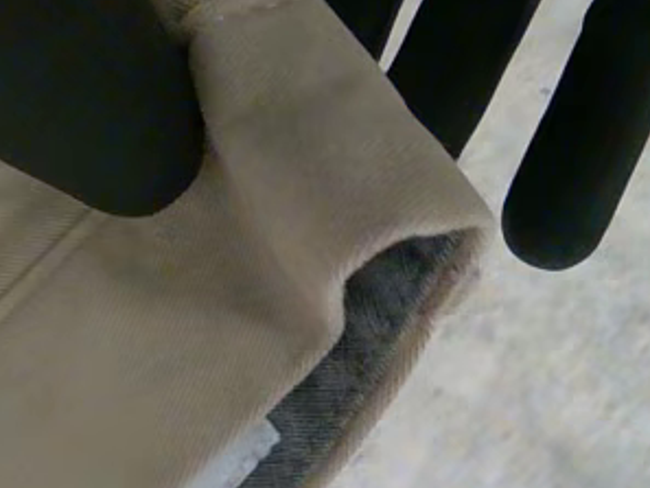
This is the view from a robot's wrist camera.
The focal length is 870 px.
Tell me the distance between the camera and the surface at (x=609, y=294).
[A] 17.6 cm
[B] 55.1 cm
[C] 9.9 cm
[D] 31.1 cm
Answer:
B
Give the depth of the surface at (x=587, y=296) relative to the camera.
[A] 55.5 cm
[B] 39.2 cm
Answer:
A
From where this photo was taken, how far away is the surface at (x=445, y=390)?
[A] 519.7 cm
[B] 121.6 cm
[C] 58.8 cm
[D] 251.4 cm
Answer:
C
Give the depth of the surface at (x=552, y=322) relative to the camera.
[A] 26.7 cm
[B] 56.3 cm
Answer:
B
